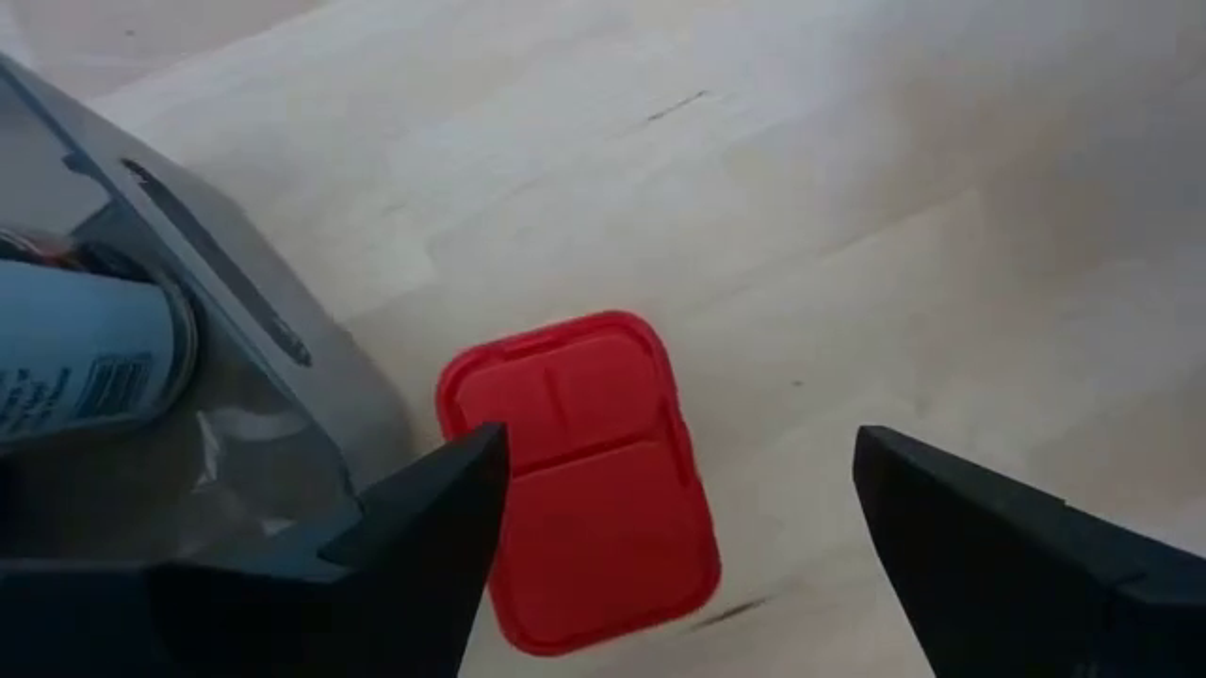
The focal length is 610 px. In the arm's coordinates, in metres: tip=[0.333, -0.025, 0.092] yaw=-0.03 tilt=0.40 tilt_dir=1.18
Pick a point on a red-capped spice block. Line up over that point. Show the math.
Red-capped spice block: at (609, 558)
Going straight down, the gripper lands at: (646, 440)
Error right in the picture ~ -0.008 m
Error up in the picture ~ -0.023 m
Picture right, in the arm's axes = (cos(yaw), sin(yaw)) = (cos(-0.03), sin(-0.03)) = (1.000, -0.030)
Picture up, in the arm's axes = (-sin(yaw), cos(yaw)) = (0.030, 1.000)
Move = error right * picture right + error up * picture up = -0.008 * (1.000, -0.030) + (-0.023) * (0.030, 1.000) = (-0.009, -0.023) m
New position = tip + move = (0.333, -0.025) + (-0.009, -0.023) = (0.324, -0.048) m
Distance to move = sqrt((-0.009)**2 + (-0.023)**2) = 0.025 m
Already lined up (within 0.02 m)? 0.025 >= 0.02, so no
